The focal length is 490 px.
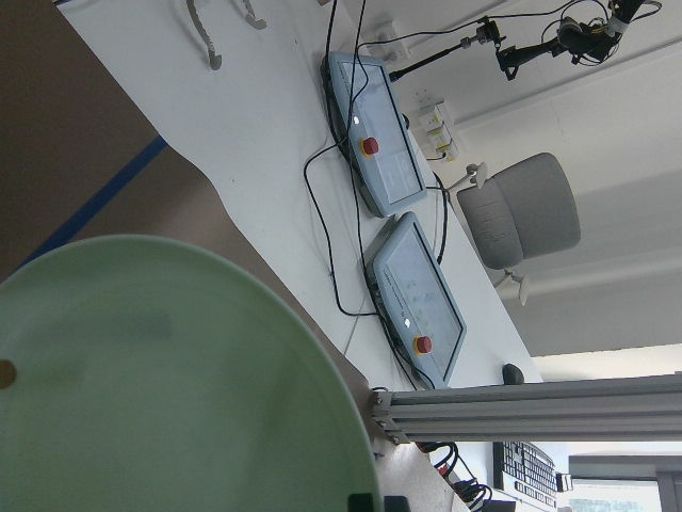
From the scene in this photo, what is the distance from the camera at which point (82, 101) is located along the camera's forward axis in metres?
0.362

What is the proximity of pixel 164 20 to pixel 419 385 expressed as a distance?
0.694 metres

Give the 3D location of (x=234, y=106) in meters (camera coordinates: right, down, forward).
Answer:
(-0.141, -0.202, 0.657)

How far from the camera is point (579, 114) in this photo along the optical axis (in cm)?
216.3

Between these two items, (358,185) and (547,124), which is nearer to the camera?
(358,185)

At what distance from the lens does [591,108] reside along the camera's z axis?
2129 mm

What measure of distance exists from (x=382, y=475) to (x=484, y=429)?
13.8 centimetres

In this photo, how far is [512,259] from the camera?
2.154 metres

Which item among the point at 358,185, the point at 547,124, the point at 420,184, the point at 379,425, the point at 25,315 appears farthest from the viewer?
the point at 547,124

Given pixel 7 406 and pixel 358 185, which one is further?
pixel 358 185

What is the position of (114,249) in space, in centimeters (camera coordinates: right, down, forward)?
(-7.8, -0.3, 17.0)

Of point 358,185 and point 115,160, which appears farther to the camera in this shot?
point 358,185

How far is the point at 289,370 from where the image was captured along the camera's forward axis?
0.184 metres

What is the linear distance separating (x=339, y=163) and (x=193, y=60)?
0.306m

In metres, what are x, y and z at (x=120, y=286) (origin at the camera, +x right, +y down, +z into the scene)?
(-0.080, 0.010, 0.181)

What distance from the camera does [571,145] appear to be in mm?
2269

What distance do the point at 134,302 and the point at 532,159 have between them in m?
2.010

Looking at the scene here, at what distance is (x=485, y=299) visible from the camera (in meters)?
1.299

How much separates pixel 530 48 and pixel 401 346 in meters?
0.700

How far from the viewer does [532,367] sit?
1.511 meters

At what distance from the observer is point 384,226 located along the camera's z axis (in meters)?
0.926

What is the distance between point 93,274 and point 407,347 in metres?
0.722

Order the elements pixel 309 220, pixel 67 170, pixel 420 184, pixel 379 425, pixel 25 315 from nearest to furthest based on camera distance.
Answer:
pixel 25 315 < pixel 67 170 < pixel 379 425 < pixel 309 220 < pixel 420 184
